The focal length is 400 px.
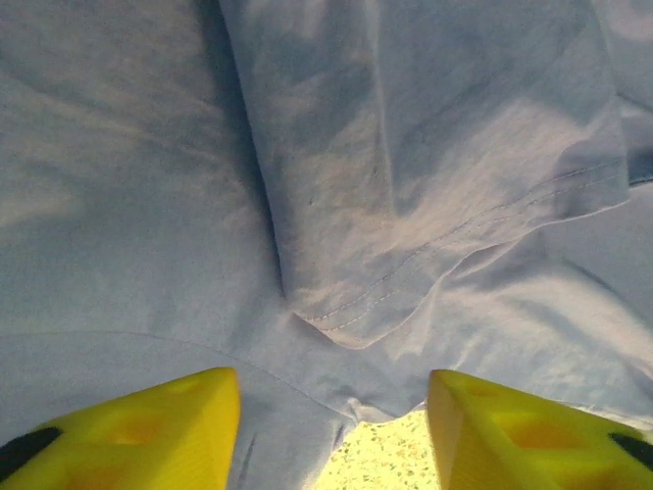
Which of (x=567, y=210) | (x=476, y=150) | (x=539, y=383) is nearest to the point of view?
(x=476, y=150)

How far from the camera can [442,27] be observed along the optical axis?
0.152 meters

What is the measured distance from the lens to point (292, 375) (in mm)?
168

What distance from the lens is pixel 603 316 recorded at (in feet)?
0.880

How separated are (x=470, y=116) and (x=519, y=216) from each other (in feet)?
0.186

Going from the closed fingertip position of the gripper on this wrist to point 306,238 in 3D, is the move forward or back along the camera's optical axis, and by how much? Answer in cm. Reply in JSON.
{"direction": "forward", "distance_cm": 5.4}

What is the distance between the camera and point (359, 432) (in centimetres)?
19.2

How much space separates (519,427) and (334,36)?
120mm

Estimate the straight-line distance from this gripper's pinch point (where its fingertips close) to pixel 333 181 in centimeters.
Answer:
7.4

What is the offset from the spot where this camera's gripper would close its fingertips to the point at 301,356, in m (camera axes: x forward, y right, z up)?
(0.075, -0.012, -0.013)

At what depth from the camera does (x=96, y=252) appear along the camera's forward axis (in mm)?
126

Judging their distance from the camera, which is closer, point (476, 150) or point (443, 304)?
point (476, 150)

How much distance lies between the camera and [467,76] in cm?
15.2

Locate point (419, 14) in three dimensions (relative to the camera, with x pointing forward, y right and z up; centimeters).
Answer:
(15.2, 3.6, 8.9)

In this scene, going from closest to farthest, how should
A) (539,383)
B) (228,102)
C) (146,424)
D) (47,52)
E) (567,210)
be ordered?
(146,424) < (47,52) < (228,102) < (567,210) < (539,383)

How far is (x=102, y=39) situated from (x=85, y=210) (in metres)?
0.051

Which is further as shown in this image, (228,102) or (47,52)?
(228,102)

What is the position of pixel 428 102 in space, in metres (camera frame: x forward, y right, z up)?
(0.151, 0.039, 0.054)

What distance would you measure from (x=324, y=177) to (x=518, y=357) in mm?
176

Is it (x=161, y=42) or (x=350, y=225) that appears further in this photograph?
(x=350, y=225)

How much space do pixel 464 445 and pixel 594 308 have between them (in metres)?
0.246

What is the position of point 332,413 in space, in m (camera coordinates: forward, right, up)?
(0.181, 0.003, -0.078)

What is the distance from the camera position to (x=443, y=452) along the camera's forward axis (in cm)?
8.1

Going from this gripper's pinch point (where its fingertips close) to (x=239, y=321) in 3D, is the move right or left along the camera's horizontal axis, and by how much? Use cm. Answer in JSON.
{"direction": "left", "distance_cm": 3.5}

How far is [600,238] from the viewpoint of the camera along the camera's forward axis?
0.813 ft

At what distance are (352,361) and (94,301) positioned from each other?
10.8 centimetres

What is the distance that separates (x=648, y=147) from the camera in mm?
250
